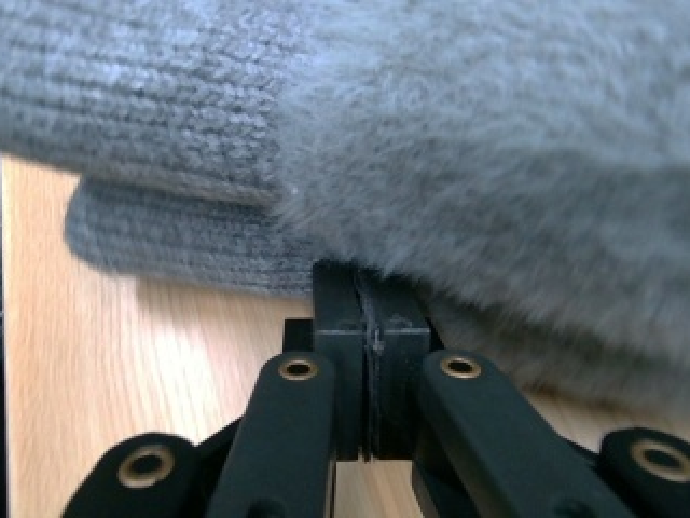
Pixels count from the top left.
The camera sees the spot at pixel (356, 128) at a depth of 8.5 centimetres.
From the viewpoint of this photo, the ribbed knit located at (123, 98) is 8.7 centimetres away.
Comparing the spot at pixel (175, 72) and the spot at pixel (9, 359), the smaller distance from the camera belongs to the spot at pixel (175, 72).
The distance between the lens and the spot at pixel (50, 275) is 13.0 centimetres.
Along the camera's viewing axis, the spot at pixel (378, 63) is 7.3 centimetres out.
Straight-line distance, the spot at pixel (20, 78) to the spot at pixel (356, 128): 6.6 centimetres.
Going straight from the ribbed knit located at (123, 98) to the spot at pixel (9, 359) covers 8.2 centimetres.
